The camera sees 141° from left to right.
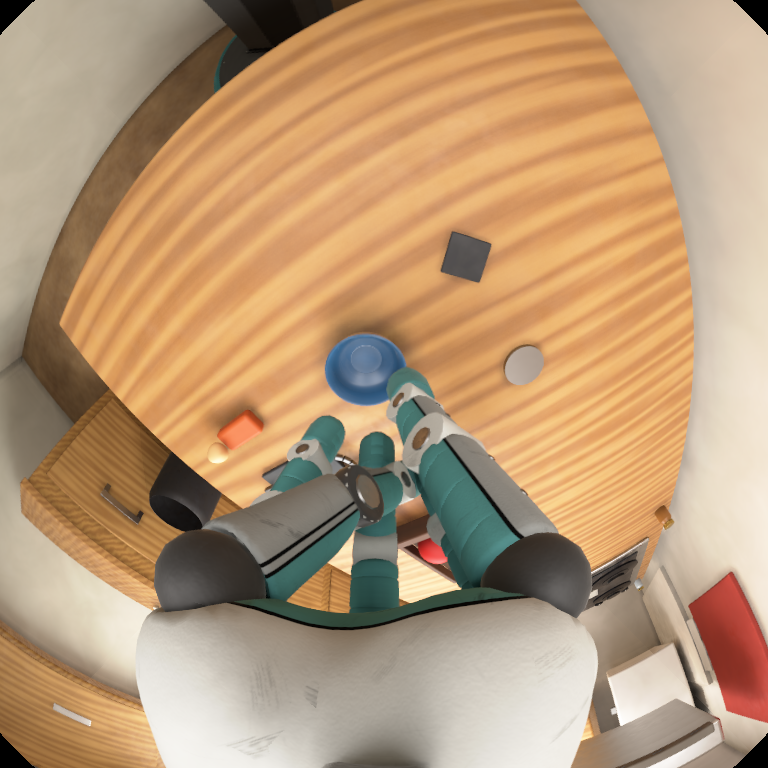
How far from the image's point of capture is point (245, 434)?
492 mm

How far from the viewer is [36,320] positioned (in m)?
1.204

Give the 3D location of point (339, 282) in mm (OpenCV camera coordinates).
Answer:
(-59, -134, 397)

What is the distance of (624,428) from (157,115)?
2.106 metres

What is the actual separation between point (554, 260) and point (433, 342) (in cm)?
22.1

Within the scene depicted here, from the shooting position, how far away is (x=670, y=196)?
30.5 centimetres

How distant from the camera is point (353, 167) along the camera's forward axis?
0.319 meters

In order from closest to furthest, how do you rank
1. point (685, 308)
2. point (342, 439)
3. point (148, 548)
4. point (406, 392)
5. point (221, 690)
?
point (221, 690)
point (406, 392)
point (342, 439)
point (685, 308)
point (148, 548)

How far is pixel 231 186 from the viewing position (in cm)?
31.7

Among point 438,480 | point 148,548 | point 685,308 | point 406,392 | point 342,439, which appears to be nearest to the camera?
point 438,480

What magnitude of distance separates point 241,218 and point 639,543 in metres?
1.736

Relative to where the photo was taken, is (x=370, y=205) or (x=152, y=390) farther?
(x=152, y=390)

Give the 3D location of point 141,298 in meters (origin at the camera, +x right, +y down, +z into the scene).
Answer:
(-0.388, -0.137, 0.382)

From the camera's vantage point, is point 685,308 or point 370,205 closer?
point 370,205

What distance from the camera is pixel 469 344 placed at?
450 millimetres

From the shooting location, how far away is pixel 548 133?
0.934 feet

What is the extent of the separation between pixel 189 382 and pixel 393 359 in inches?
13.75

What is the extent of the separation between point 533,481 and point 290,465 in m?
0.654

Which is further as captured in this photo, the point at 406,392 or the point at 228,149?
the point at 228,149

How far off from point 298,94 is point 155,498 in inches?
76.78

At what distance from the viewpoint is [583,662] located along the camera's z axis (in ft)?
0.071

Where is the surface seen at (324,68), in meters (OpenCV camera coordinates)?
(-0.074, -0.391, 0.241)

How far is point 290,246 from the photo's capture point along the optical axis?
1.206 ft
